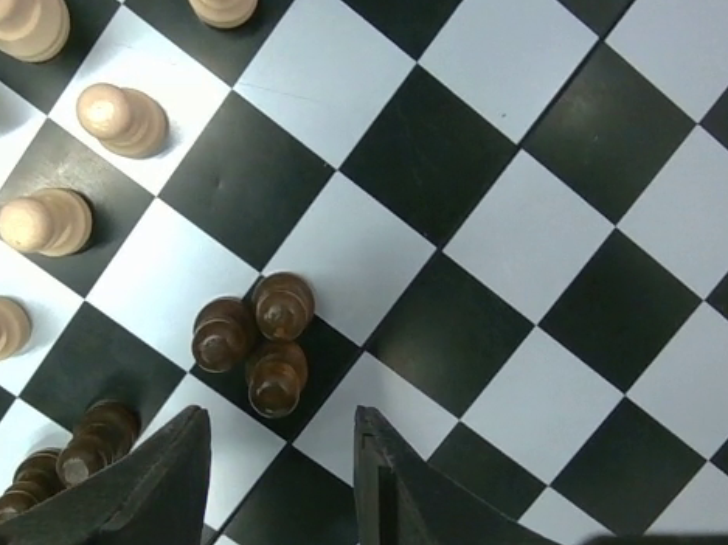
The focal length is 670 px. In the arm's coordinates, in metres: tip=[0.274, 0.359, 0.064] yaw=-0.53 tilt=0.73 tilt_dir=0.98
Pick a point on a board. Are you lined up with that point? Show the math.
Board: at (587, 246)
Spot straight below the gripper: (280, 422)
Error right in the picture ≈ 0.078 m
Error up in the picture ≈ 0.039 m
Picture right, in the arm's axes = (cos(yaw), sin(yaw)) = (cos(-0.53), sin(-0.53)) = (0.863, -0.506)
Picture up, in the arm's axes = (-sin(yaw), cos(yaw)) = (0.506, 0.863)
Move = error right × picture right + error up × picture up = 0.078 × (0.863, -0.506) + 0.039 × (0.506, 0.863) = (0.087, -0.006) m
Goal = tip + move = (0.274, 0.359) + (0.087, -0.006) = (0.361, 0.353) m
Length of the move = √(0.087² + (-0.006)²) = 0.087 m
Lined up (within 0.02 m)? 0.087 ≥ 0.02, so no
